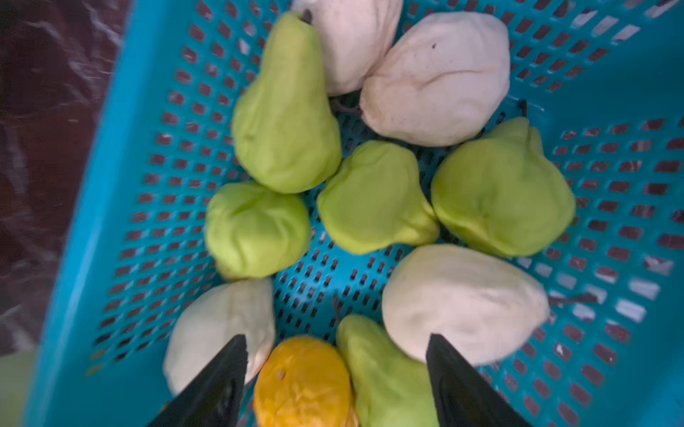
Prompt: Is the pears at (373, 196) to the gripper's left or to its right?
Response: right

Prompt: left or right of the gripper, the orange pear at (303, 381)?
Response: left

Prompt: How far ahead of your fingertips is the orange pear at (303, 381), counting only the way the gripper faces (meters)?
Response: around 0.035 meters

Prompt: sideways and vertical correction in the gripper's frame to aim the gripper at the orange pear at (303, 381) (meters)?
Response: left by 0.023 meters, then down by 0.083 meters

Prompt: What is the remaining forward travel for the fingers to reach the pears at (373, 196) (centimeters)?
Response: around 6.9 centimeters

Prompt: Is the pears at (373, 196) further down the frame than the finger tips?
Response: no

